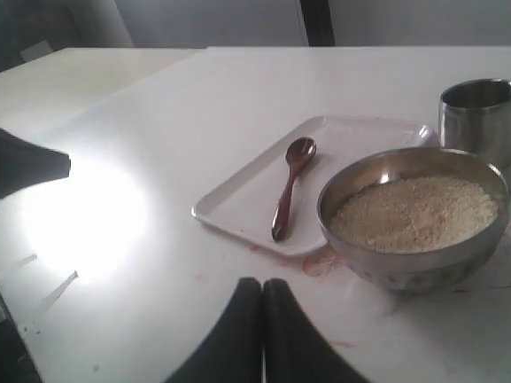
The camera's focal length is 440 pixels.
Which is nearest the camera out of the bowl @ (x=413, y=272) and the spoon?
The bowl.
The bowl @ (x=413, y=272) width? A rough figure will do.
13 centimetres.
Is the white tray or the small steel cup the nearer one?
The small steel cup.
